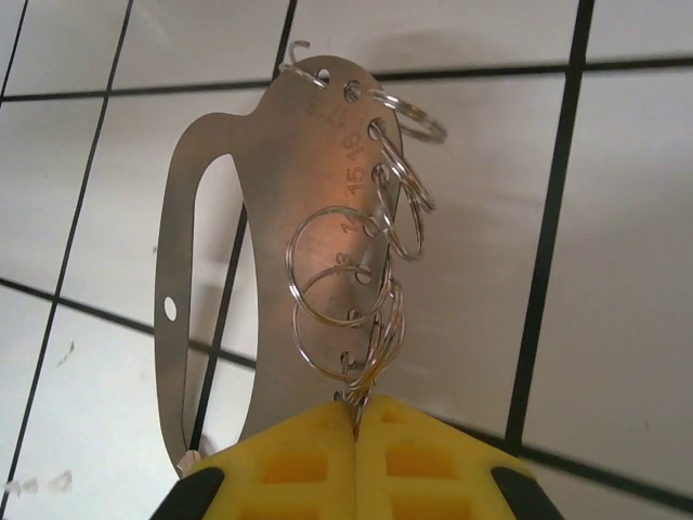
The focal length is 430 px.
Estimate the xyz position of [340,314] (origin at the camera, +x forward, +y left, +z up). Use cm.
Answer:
(9.2, 0.1, -1.1)

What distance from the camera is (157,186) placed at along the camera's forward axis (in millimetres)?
177

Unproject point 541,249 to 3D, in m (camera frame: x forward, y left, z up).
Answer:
(0.110, -0.050, 0.004)

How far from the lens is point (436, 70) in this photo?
130mm

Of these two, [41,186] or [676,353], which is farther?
[41,186]

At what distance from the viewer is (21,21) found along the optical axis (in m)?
0.252

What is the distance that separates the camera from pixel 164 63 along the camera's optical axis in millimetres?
188

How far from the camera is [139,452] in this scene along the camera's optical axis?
15.9cm

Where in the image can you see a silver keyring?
(309,173)

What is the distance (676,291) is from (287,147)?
93 mm

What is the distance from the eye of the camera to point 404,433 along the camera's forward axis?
0.241 feet

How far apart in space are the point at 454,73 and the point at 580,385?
9.3cm

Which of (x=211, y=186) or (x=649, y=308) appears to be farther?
(x=211, y=186)

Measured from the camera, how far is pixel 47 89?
22.8cm

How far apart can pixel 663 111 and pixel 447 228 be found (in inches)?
2.28

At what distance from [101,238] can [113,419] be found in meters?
0.077

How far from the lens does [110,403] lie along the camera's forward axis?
169 mm
